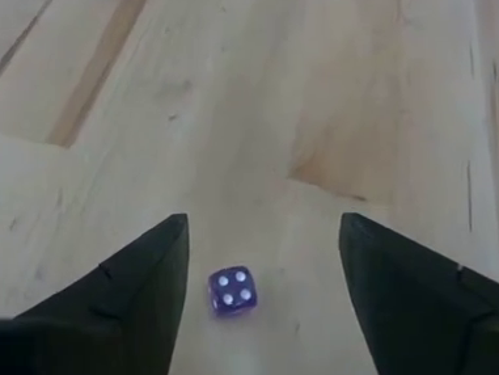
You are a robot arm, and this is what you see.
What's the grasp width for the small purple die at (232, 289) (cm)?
1.5 cm
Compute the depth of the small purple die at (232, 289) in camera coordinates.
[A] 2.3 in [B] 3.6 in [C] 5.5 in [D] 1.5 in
[C] 5.5 in
